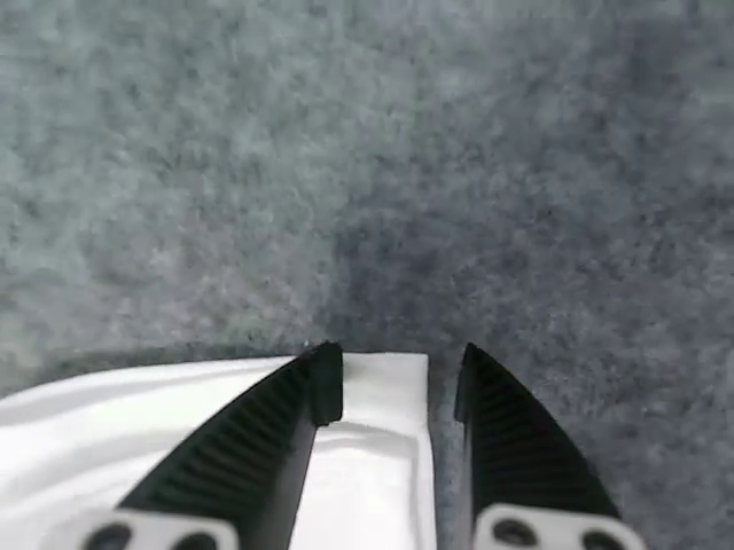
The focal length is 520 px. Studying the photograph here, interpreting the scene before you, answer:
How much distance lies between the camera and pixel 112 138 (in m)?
0.113

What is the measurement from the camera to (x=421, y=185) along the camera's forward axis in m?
0.116

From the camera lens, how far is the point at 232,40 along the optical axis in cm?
10.9

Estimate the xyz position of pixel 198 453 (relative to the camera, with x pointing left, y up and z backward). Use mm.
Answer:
(31, -31, -90)

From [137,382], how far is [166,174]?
1.96 inches

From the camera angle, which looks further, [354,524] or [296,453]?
[354,524]

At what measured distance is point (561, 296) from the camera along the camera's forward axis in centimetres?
12.2

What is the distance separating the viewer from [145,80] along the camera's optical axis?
0.363 feet

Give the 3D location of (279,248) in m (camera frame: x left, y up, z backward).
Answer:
(0.023, 0.006, -0.119)

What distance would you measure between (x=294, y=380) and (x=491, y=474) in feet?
0.153

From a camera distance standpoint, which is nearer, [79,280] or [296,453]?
[296,453]

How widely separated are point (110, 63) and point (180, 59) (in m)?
0.015

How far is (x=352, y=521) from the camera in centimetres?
13.2

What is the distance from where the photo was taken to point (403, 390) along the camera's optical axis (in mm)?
125

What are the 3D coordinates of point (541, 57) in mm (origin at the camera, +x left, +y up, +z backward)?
(-35, 46, -109)

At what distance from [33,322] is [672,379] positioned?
155 millimetres

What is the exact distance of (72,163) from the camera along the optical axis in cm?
11.5

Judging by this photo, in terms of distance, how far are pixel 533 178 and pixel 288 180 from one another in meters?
0.055

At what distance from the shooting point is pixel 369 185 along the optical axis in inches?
4.56

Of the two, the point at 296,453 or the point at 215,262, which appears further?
the point at 215,262

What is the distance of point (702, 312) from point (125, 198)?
0.136 metres
